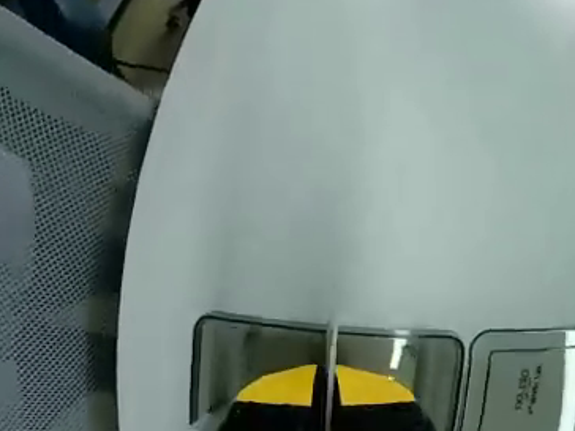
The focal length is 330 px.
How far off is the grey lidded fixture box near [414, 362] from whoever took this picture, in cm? 12.3cm
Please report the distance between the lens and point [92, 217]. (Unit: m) 0.208m
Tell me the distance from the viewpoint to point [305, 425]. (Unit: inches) 2.7in
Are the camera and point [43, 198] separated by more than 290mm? No
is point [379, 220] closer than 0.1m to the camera No
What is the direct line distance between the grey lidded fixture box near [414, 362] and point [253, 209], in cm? 11.9cm
